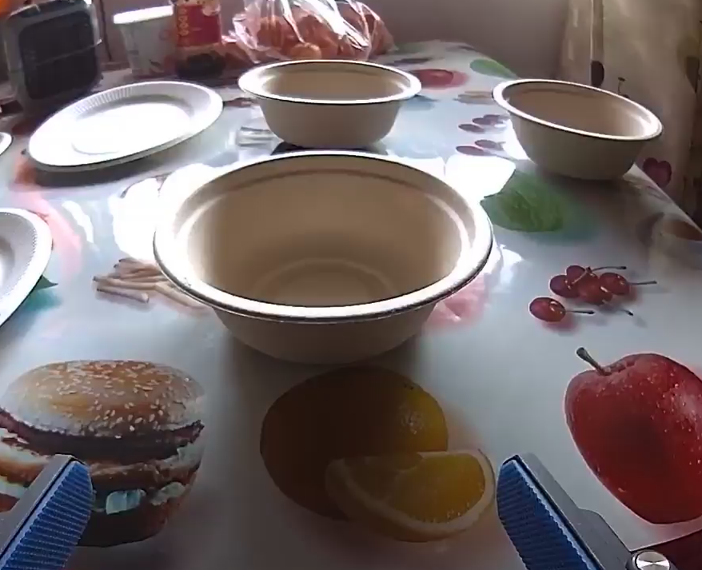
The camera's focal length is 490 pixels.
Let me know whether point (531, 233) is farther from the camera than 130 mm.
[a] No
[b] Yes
b
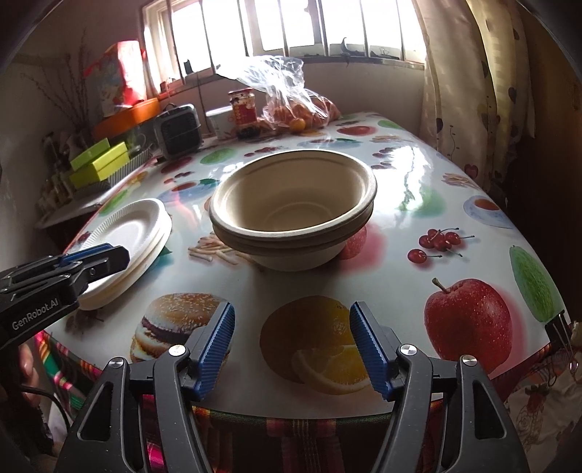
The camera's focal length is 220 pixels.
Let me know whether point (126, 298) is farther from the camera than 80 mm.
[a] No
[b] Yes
b
